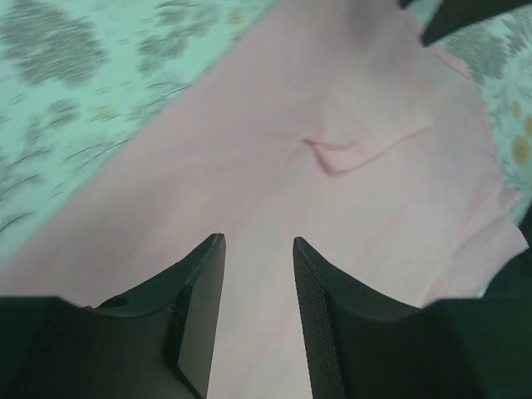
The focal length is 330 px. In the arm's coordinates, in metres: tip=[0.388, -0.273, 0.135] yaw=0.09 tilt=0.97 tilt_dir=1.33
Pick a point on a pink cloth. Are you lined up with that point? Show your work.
Pink cloth: pixel (333, 135)
Going straight down, the gripper lands at: (194, 227)
Gap right in the picture ≈ 0.131 m
Gap up in the picture ≈ 0.084 m
Picture right, in the arm's axes = (cos(yaw), sin(yaw)) = (cos(0.09), sin(0.09)) = (0.996, 0.090)
Picture up, in the arm's axes = (-sin(yaw), cos(yaw)) = (-0.090, 0.996)
Move = gap right × picture right + gap up × picture up = 0.131 × (0.996, 0.090) + 0.084 × (-0.090, 0.996) = (0.123, 0.095) m
Target = tip + move = (0.388, -0.273) + (0.123, 0.095) = (0.511, -0.178) m
Distance to move = √(0.123² + 0.095²) = 0.155 m
Lined up (within 0.02 m)? 0.155 ≥ 0.02, so no
